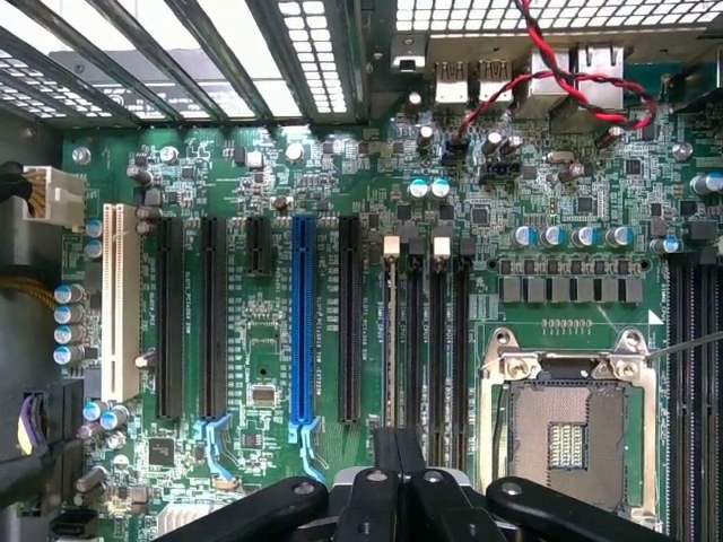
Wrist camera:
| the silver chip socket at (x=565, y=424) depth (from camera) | 7.6 inches |
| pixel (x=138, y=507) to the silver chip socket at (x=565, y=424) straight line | 7.8 inches |
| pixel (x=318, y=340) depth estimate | 7.9 inches |
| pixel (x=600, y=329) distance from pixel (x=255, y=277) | 6.1 inches |
